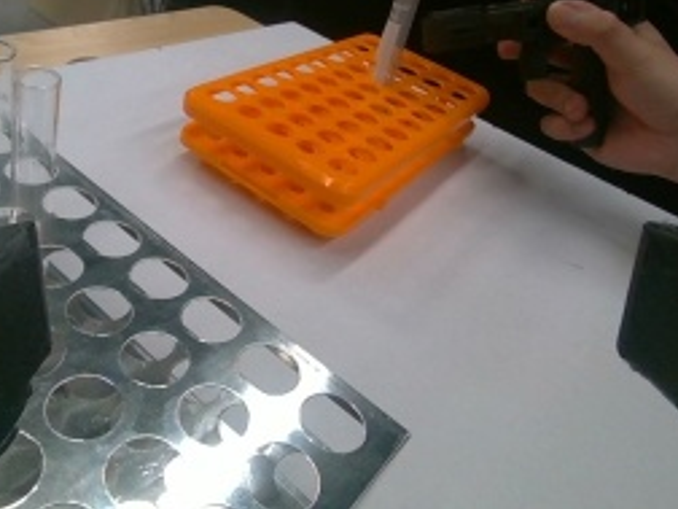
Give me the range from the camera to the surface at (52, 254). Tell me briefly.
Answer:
Approximately 174 mm.
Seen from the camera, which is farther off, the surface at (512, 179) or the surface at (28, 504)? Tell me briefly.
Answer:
The surface at (512, 179), by depth.
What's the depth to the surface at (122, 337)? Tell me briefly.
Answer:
Approximately 160 mm.
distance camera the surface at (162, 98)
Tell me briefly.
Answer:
Around 421 mm.
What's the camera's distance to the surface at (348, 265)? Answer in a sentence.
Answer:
The surface at (348, 265) sits about 338 mm away.
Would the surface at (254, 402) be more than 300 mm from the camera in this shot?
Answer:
no
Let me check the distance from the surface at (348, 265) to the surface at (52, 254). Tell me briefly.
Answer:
Approximately 189 mm.
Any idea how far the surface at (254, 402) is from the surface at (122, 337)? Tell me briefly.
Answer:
About 41 mm.
